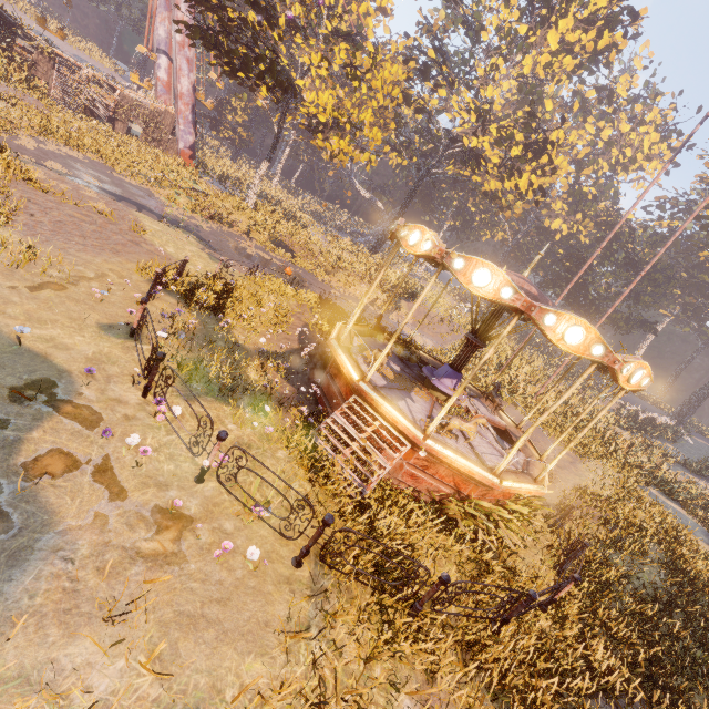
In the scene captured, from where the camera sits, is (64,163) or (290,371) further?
(64,163)

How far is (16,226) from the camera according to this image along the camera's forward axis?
9.02m

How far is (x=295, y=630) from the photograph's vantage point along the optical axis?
451cm

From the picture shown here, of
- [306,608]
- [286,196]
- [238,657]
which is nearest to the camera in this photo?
[238,657]

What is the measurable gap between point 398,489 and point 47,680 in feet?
22.2

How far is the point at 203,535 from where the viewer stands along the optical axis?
16.2 feet

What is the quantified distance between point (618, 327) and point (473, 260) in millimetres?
45966

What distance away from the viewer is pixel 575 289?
43031 millimetres

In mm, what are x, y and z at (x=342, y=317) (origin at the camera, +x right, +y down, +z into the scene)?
(-551, -1758, 16797)

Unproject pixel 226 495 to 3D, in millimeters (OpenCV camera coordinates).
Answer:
(-2046, 2258, 5668)

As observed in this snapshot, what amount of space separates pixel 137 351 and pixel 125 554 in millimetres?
4130

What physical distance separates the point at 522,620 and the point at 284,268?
67.3 feet

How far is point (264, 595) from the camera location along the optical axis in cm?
469

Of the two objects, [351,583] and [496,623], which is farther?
[496,623]

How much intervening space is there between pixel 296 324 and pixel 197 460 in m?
7.92

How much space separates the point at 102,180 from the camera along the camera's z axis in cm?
1798

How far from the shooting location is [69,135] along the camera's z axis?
20609 millimetres

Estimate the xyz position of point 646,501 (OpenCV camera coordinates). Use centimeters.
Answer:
(1058, 532, 1285)

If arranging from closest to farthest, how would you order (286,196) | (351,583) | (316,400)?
(351,583)
(316,400)
(286,196)

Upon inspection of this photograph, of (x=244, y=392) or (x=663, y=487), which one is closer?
(x=244, y=392)

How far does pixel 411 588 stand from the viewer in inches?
226

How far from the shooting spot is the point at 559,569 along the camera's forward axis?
9.04 meters

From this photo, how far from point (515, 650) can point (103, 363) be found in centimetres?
913
